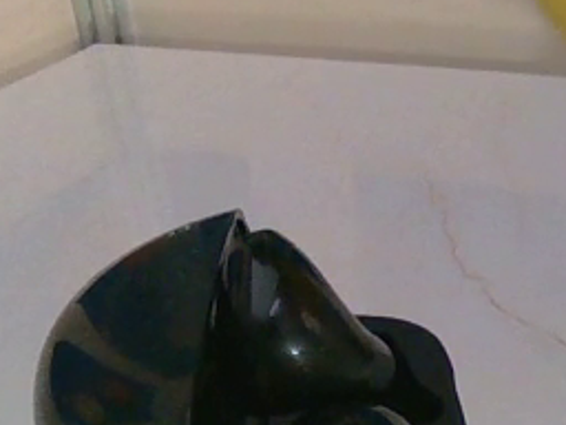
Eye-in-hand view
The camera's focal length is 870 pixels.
- Is pixel (102, 299) at a shallower depth than pixel (213, 129)?
(A) No (B) Yes
- B
- Is pixel (370, 162) at a shallower depth than pixel (60, 297)?
(A) No (B) Yes
- A
- Is pixel (193, 401) at a shallower depth than pixel (330, 206)?
(A) Yes (B) No
- A
- For this image, is pixel (122, 209) less than 0.9 m away from the camera?
(A) No (B) Yes
- B
